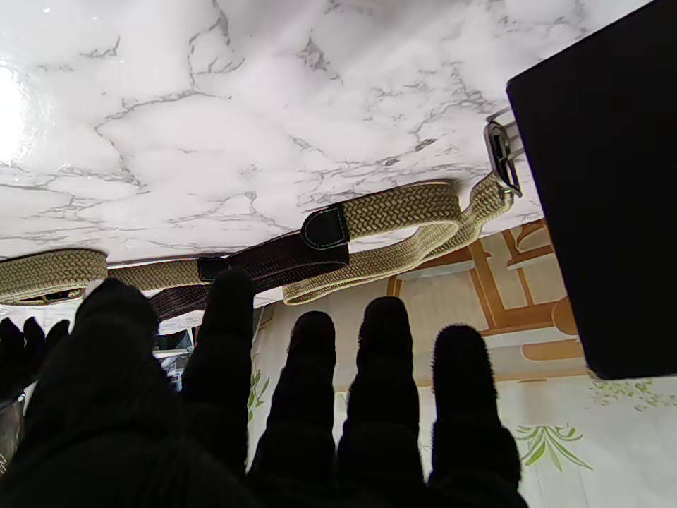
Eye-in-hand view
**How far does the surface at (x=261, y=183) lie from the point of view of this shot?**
263 mm

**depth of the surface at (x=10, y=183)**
201 mm

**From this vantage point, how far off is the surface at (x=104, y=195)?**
236 mm

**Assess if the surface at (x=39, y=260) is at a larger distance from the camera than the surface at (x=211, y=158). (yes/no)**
Yes

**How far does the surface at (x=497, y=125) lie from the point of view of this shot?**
244 mm

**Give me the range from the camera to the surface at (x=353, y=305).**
710 mm

